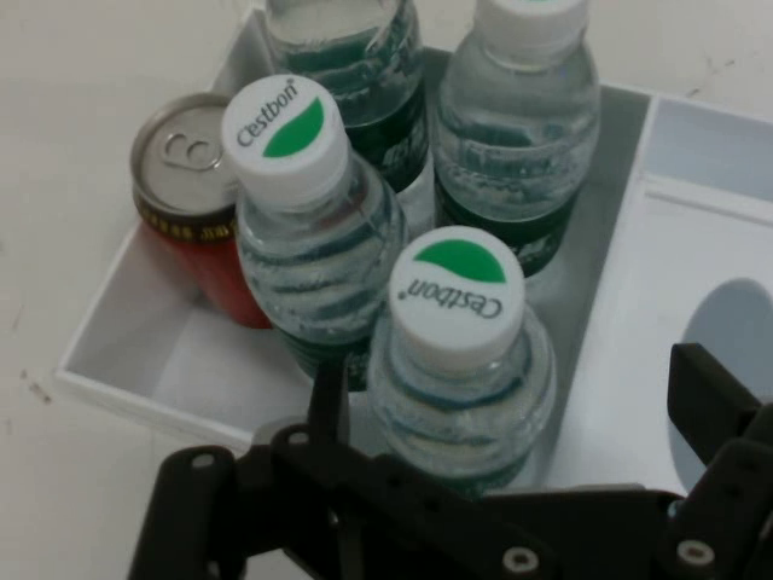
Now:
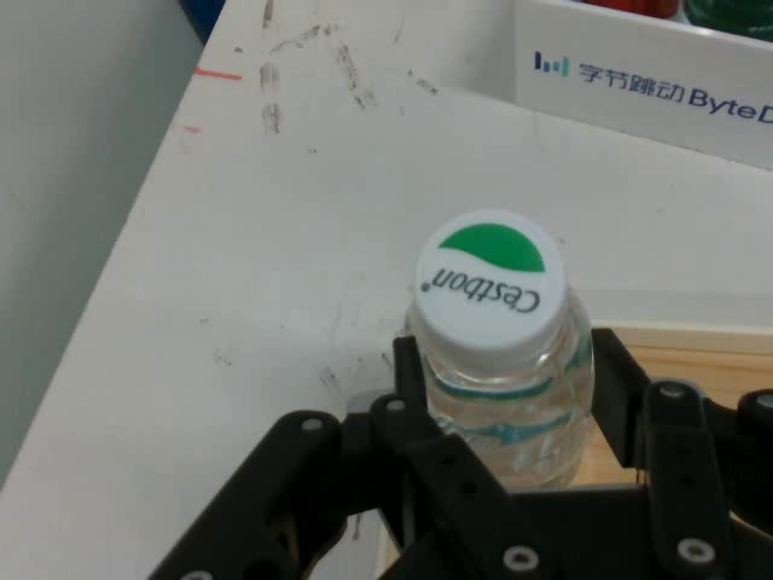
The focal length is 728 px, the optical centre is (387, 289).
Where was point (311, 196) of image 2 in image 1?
out of view
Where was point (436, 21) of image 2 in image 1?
[61, 304]
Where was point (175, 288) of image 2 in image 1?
out of view
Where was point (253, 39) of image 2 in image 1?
out of view
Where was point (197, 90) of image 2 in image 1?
out of view
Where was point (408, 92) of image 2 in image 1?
[18, 400]
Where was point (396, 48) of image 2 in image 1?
[12, 340]
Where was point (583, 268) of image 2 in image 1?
out of view
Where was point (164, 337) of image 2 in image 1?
out of view
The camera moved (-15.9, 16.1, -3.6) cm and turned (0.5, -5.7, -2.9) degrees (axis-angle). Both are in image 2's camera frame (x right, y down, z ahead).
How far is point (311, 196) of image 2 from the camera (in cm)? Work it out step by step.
Same point in image 1: out of view, so can't triangulate
Estimated depth ≈ 39.5 cm
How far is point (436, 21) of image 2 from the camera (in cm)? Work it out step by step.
Same point in image 1: (61, 304)
Lens distortion: small
Corrected for the turn = (61, 304) rotated by (-0.5, 5.7, 2.9) degrees = (144, 296)
Disparity in x = 144 - 436 = -292 px
Pixels from centre = 144 - 387 = -243 px
Depth = (focal length · move right - pixels from centre · move ahead) / disparity = (728 · (-15.9) - (-243) · (-3.6)) / (-292) = (-11575.2 - 874.8) / (-292) = -12450 / (-292) = 42.6 cm
